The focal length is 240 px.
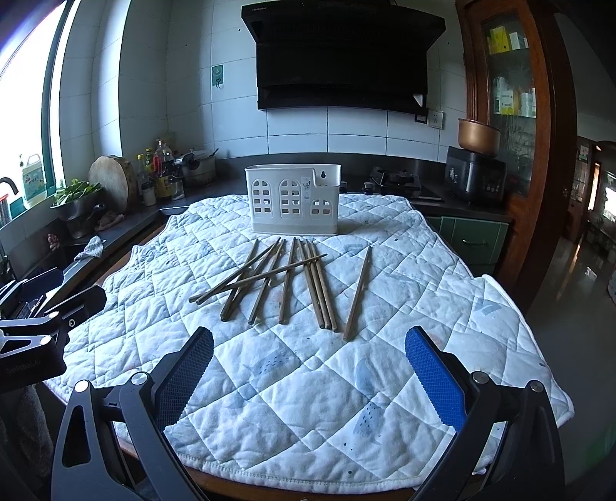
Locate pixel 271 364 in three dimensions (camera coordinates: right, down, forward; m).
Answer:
(-0.038, 0.107, 0.231)

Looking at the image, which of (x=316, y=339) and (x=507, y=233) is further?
(x=507, y=233)

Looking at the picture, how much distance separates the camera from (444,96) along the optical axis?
946 mm

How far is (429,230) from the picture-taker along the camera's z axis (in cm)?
53.4

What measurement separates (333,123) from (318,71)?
0.311m

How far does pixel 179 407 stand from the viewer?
2.60 inches

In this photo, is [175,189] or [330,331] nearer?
[330,331]

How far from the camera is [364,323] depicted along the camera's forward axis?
28.1 centimetres

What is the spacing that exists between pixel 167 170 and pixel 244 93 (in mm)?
603

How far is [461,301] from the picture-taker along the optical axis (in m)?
0.294

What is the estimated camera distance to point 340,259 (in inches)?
16.39

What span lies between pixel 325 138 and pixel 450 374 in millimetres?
1314

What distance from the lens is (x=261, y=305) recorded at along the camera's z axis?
312 mm

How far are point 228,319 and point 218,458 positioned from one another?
178mm

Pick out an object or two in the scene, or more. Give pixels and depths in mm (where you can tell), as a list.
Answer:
- round wooden table (239, 491)
- stove (397, 181): 975 mm

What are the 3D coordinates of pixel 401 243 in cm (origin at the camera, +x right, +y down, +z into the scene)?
(19.6, -3.8, 46.2)

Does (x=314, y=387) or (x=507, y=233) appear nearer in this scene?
(x=314, y=387)

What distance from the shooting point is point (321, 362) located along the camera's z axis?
234 mm
